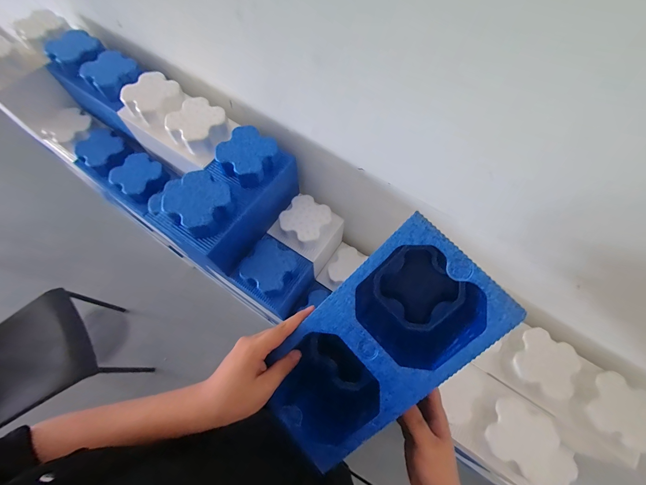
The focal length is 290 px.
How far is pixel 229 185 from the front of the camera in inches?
23.03

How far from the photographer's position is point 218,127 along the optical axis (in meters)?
0.67

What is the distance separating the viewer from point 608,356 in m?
0.59

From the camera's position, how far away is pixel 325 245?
74.9 centimetres

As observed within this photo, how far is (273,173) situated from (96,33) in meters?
0.72

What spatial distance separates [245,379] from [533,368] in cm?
58.6

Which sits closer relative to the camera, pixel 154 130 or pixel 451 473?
pixel 451 473

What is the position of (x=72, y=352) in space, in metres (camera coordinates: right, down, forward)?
(-0.965, 0.424, 1.111)

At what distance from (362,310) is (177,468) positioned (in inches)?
13.57

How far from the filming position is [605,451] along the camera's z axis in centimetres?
55.6

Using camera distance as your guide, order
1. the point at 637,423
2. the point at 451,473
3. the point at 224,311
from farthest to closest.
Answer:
the point at 224,311, the point at 637,423, the point at 451,473

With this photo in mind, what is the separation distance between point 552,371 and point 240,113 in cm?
89.3

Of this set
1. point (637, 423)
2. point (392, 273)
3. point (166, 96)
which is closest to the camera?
point (392, 273)

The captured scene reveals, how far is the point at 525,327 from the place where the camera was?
620 mm

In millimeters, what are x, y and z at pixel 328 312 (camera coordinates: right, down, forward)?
(6, 84, 344)

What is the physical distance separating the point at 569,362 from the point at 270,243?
0.68m

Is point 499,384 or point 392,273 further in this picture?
point 499,384

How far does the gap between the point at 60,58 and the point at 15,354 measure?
1058mm

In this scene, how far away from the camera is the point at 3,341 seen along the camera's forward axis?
107.1 cm

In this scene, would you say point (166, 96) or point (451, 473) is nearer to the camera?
point (451, 473)

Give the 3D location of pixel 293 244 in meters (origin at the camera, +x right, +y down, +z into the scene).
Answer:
(-0.075, 0.006, 0.722)

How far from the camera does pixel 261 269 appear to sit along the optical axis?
0.67 meters

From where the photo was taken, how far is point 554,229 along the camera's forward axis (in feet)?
2.12
